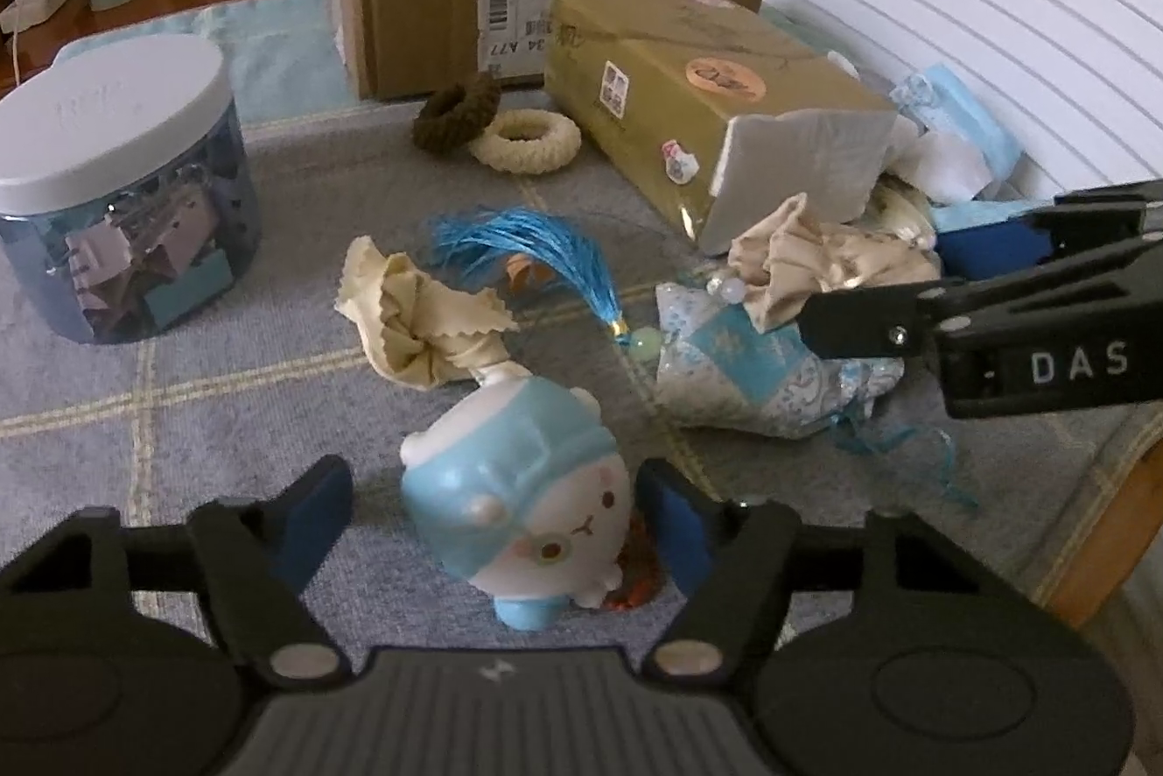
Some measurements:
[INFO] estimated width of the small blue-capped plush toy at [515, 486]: 4.3 centimetres.
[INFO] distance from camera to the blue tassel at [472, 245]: 21.7 centimetres.
